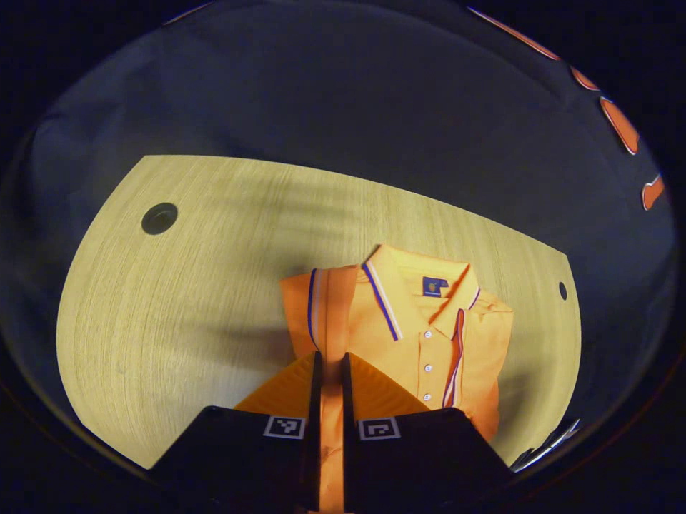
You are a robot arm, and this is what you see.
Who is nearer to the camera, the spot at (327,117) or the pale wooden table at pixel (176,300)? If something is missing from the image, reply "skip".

pale wooden table at pixel (176,300)

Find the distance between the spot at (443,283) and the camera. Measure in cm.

29.8

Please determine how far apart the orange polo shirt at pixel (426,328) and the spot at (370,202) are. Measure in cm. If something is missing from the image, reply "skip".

22.4

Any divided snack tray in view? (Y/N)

N

